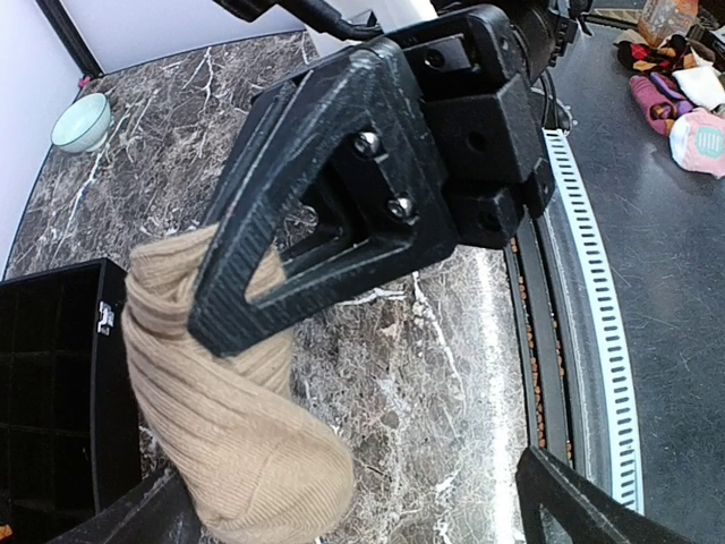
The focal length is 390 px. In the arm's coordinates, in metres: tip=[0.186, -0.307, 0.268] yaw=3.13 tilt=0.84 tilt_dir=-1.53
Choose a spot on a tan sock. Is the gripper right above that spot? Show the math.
Tan sock: at (265, 469)
Where the gripper would land: (377, 450)
Offset right in the image ≈ -0.024 m
Offset up in the image ≈ 0.003 m
Image right, in the arm's axes = (cos(yaw), sin(yaw)) = (cos(3.13), sin(3.13)) = (-1.000, 0.012)
Image up, in the arm's axes = (-sin(yaw), cos(yaw)) = (-0.012, -1.000)
Move = offset right × image right + offset up × image up = -0.024 × (-1.000, 0.012) + 0.003 × (-0.012, -1.000) = (0.024, -0.003) m
New position = tip + move = (0.186, -0.307) + (0.024, -0.003) = (0.210, -0.310) m
Distance to move = √(0.024² + (-0.003)²) = 0.024 m
Lined up (within 0.02 m)? 0.024 ≥ 0.02, so no
